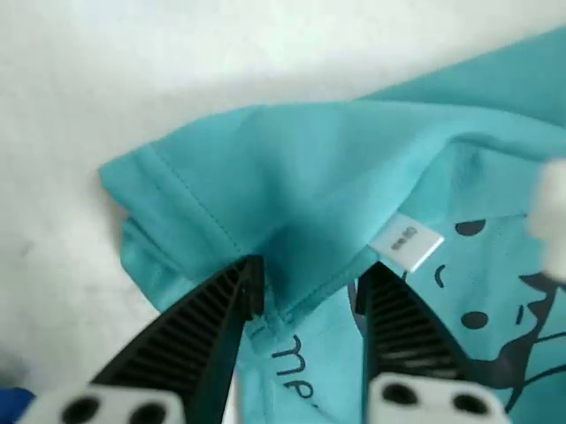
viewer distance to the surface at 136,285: 17.2 cm.
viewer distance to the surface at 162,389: 8.0 cm.
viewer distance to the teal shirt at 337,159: 13.0 cm.
